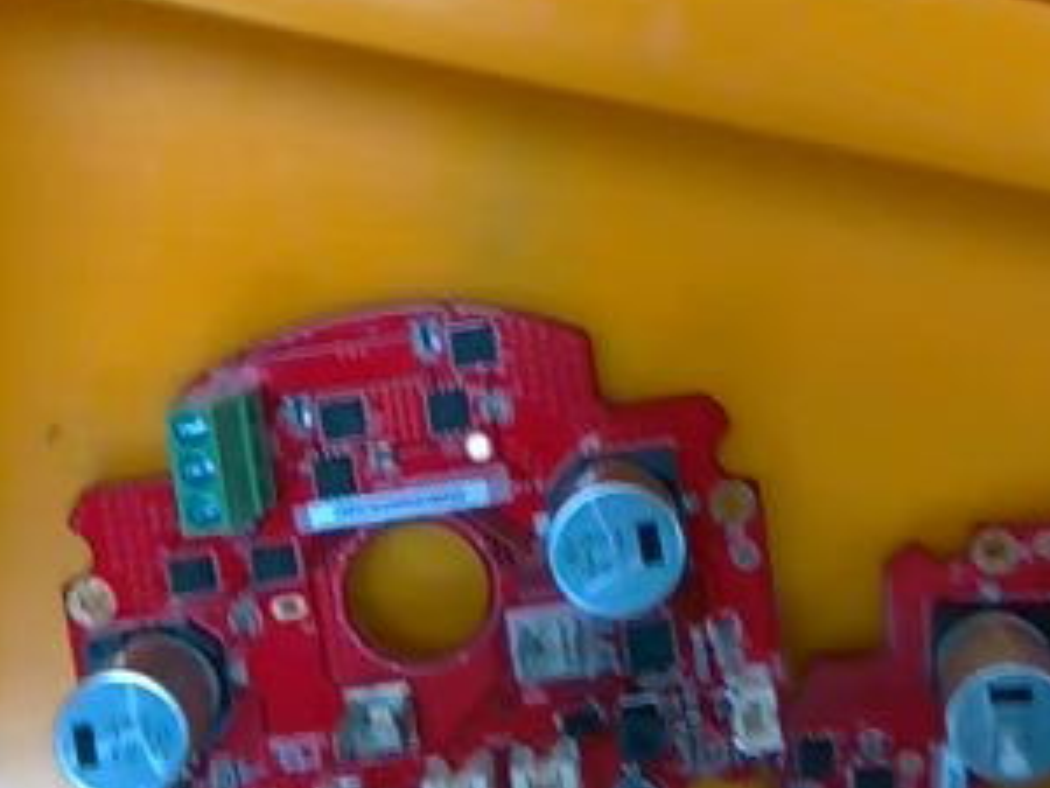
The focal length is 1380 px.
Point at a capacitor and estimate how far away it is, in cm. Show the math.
Pixel: (141, 726)
Edge pixels: (91, 672), (187, 769)
Size in the image = sqrt((187 - 91)**2 + (769 - 672)**2) = 136 px
Actual size ~ 1.6 cm
Depth = focal length * actual size / size in the image = 1380 * 1.6 / 136 = 16.2 cm
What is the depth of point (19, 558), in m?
0.184
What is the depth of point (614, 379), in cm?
18.2
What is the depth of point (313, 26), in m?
0.110
